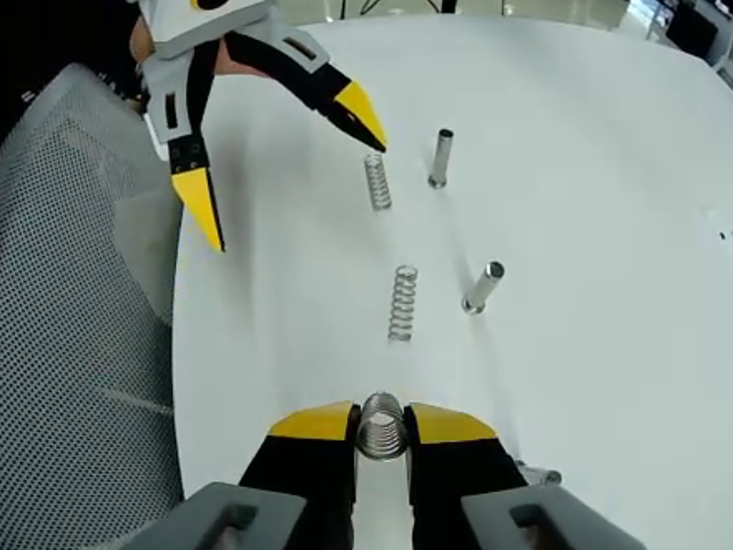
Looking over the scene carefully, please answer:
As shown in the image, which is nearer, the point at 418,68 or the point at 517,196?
the point at 517,196

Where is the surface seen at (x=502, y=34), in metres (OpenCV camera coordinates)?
(0.225, -0.397, 0.452)

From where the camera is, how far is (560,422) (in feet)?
0.674

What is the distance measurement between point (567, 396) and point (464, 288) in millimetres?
115

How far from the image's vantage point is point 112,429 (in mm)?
186

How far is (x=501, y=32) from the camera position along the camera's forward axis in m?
0.453

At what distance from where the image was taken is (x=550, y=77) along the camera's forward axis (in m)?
0.402

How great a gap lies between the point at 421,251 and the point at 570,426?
0.177 metres

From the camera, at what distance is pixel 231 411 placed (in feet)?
0.713

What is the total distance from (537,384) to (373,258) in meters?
0.156

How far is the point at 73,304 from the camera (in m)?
0.188

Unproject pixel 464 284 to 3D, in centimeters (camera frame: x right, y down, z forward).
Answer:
(7.4, 0.8, 26.0)

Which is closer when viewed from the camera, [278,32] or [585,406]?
[278,32]

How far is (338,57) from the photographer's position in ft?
1.381

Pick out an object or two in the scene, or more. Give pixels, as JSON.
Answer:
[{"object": "spring", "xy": [383, 427]}]

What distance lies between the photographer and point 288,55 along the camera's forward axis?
0.591 feet

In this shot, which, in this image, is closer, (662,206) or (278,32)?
(278,32)

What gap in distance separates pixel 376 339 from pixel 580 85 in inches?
18.87
